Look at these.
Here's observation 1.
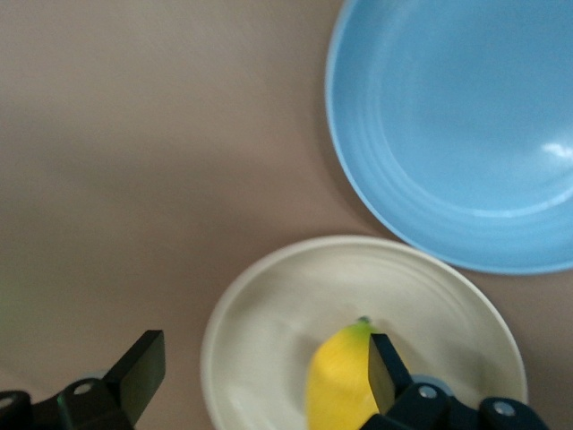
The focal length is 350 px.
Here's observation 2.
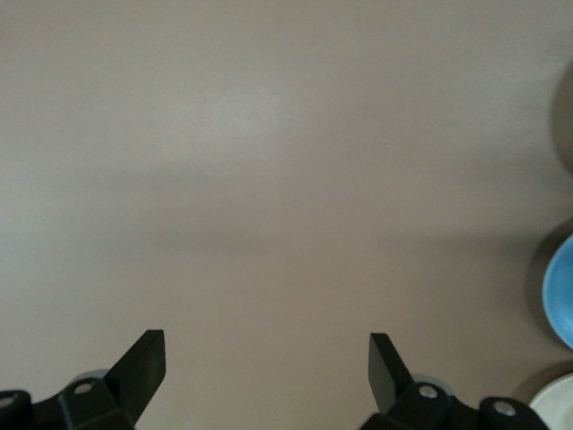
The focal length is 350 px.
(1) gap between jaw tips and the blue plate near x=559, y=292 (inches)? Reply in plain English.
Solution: Looks like 16.0 inches.
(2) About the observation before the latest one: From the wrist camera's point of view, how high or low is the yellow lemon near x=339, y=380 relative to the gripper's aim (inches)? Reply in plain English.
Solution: Jog 1.1 inches down.
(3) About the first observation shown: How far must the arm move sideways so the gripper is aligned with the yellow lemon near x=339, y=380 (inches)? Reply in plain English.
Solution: My estimate is 1.5 inches right.
